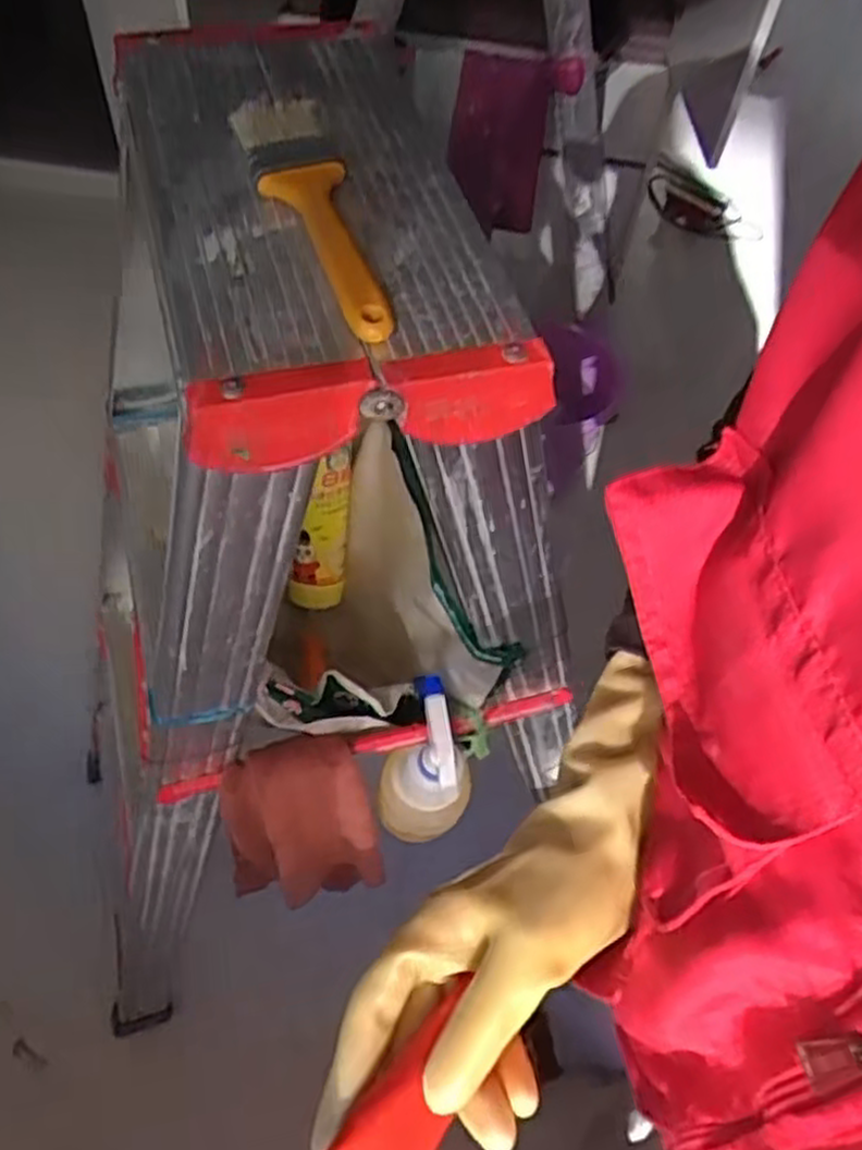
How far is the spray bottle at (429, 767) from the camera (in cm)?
74.7
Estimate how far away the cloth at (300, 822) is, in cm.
82.3
